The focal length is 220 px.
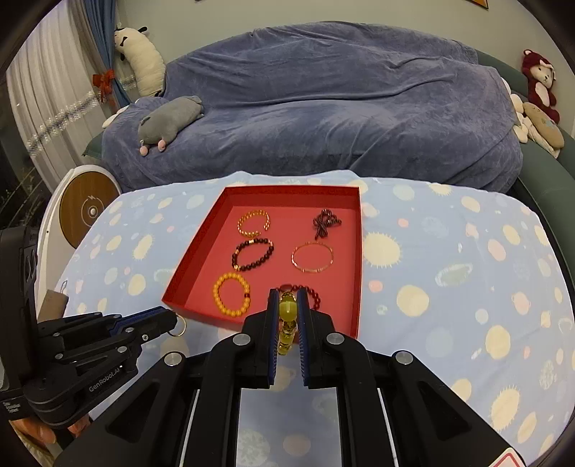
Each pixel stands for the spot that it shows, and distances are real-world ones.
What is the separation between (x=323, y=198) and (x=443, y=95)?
1029 mm

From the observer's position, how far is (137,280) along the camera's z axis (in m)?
0.342

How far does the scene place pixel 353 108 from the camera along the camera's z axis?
0.832 metres

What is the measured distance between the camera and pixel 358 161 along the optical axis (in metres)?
0.786

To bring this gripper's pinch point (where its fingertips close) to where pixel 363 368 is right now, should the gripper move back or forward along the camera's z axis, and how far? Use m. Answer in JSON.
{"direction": "back", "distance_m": 0.072}

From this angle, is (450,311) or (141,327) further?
(450,311)

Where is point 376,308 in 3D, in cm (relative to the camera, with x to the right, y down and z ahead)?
(11.0, 8.4, 25.6)

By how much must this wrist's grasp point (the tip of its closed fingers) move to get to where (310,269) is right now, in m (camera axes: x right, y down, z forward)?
(0.029, 0.003, 0.177)

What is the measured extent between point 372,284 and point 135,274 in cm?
41.1

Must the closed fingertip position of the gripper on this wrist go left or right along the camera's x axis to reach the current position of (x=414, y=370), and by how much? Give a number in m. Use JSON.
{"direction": "right", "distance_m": 0.039}

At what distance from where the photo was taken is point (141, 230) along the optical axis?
437mm

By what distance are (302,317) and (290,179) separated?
40.0 centimetres

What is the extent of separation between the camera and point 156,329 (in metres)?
0.140

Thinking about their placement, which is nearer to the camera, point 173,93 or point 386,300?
point 386,300

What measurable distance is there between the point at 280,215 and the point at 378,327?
244mm

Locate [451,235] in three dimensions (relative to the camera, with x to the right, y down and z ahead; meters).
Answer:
(0.275, -0.011, 0.305)

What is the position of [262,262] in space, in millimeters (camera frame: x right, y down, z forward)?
(-40, 32, 329)

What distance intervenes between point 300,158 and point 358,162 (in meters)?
0.228

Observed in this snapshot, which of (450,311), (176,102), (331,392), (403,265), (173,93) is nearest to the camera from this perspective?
(331,392)

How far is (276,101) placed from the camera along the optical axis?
1.022m

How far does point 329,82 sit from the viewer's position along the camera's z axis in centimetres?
91.6

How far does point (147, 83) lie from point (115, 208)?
4.585 feet

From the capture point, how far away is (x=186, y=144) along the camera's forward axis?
894 mm

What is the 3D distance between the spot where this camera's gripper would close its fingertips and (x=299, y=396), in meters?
0.152

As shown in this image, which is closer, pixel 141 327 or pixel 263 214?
pixel 141 327

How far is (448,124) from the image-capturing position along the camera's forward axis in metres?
0.667

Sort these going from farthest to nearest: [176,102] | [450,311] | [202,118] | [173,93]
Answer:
[173,93]
[202,118]
[176,102]
[450,311]
